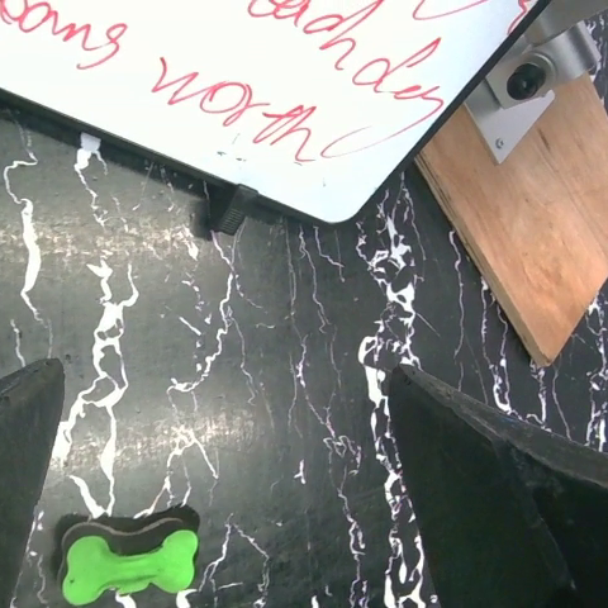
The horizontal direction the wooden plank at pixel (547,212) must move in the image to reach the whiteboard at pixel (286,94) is left.
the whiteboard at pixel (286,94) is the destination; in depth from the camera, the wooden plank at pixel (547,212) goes closer
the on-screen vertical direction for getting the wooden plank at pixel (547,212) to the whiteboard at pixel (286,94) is up
